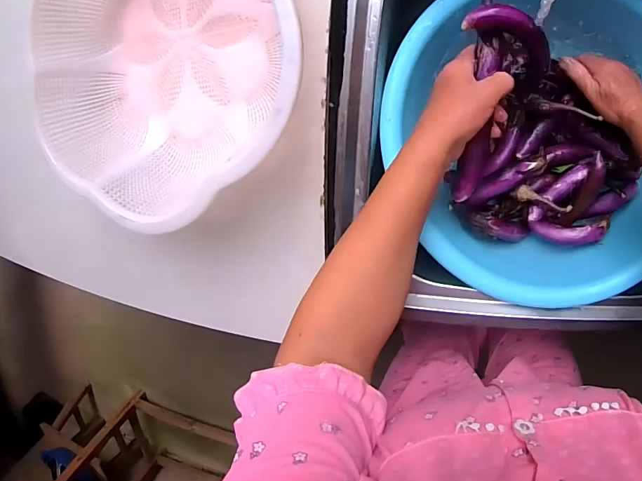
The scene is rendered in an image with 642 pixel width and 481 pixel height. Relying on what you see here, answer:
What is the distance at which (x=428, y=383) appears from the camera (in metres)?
0.53

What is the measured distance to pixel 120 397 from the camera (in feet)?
5.59

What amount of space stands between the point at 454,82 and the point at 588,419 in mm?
288

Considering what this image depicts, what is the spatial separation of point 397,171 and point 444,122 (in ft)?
0.19

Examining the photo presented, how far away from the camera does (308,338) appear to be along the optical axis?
30.9 centimetres

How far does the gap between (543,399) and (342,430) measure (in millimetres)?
139

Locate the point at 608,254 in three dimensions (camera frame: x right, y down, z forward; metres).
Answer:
(0.318, 0.028, 0.409)

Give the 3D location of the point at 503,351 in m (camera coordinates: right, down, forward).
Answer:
(0.253, 0.169, 0.572)

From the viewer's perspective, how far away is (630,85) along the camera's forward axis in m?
0.34

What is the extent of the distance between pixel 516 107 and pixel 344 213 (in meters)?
0.23

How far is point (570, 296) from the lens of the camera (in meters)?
0.39

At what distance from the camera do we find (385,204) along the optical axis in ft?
1.05

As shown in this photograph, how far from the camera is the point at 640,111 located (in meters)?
0.33

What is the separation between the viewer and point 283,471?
0.22 metres

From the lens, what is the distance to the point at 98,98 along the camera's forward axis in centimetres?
41.0

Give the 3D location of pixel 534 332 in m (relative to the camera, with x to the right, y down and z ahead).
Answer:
(0.297, 0.144, 0.561)
